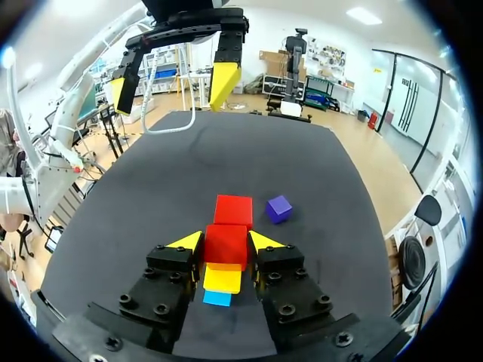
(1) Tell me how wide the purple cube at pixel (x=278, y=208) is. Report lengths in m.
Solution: 0.040 meters
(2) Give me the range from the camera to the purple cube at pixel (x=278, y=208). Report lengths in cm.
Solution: 23.8 centimeters
